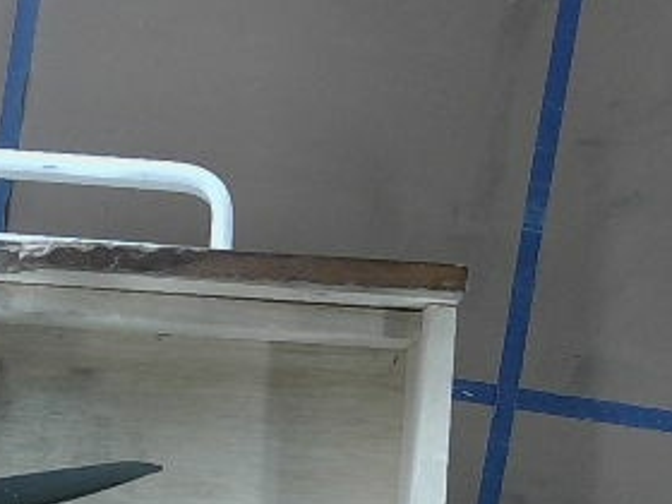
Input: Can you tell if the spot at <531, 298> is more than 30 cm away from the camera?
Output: yes
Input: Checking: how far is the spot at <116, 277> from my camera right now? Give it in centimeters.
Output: 35.2 cm
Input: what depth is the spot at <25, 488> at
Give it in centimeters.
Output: 35.5 cm
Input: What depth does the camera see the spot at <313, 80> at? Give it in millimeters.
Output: 519 mm
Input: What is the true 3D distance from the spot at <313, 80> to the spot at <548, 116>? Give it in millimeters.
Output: 109 mm
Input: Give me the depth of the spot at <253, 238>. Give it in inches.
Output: 20.3 in
